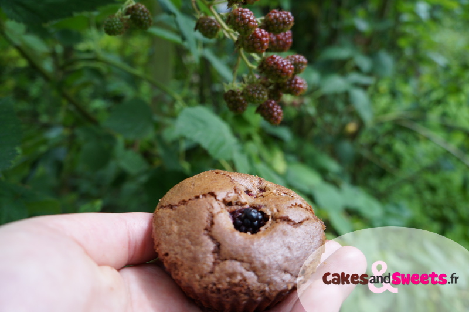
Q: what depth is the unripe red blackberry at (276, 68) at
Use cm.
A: Roughly 19.8 centimetres.
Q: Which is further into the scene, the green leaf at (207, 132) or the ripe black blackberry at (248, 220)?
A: The more distant is the green leaf.
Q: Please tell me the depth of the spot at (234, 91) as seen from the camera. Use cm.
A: Its depth is about 21.1 centimetres.
